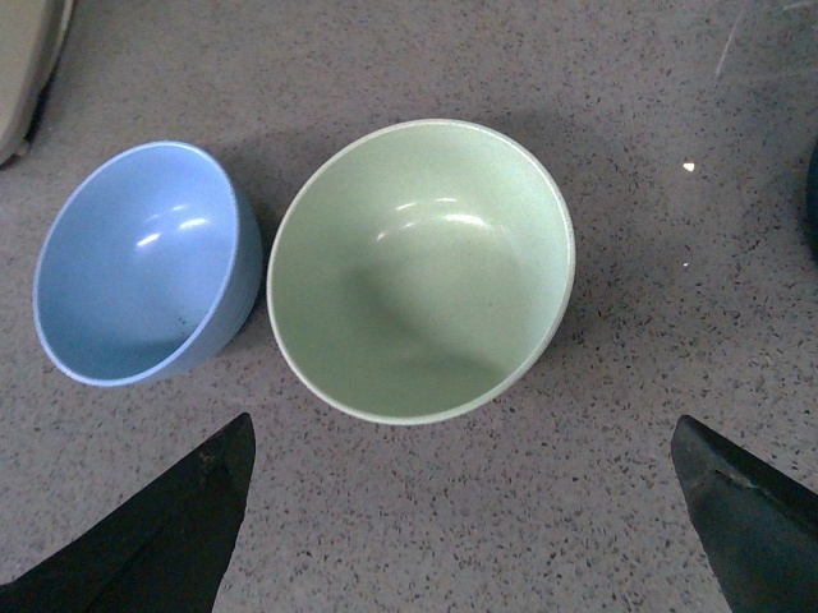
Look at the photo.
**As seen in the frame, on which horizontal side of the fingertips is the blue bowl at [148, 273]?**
Left

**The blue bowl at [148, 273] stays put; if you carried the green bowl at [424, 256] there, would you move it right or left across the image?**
Left

